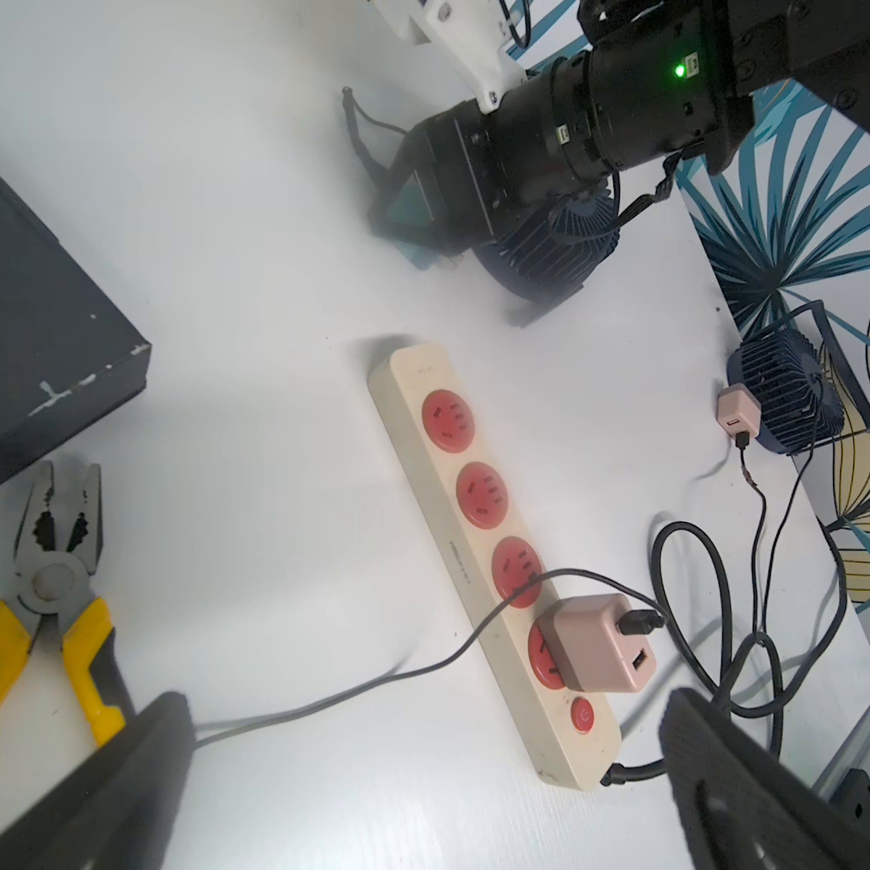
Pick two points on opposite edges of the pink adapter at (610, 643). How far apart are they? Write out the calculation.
True size ≈ 5.2 cm
Edge pixels: (546, 643), (649, 643)
Apparent size = 649 - 546 = 103 px
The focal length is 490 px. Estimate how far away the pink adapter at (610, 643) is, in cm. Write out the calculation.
Distance = focal length * true size / apparent size = 490 * 5.2 / 103 = 24.7 cm
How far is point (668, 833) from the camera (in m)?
0.314
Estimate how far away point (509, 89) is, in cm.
26.9
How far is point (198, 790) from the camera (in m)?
0.191
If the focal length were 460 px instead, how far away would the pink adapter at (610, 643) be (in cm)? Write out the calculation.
Distance = focal length * true size / apparent size = 460 * 5.2 / 103 = 23.2 cm
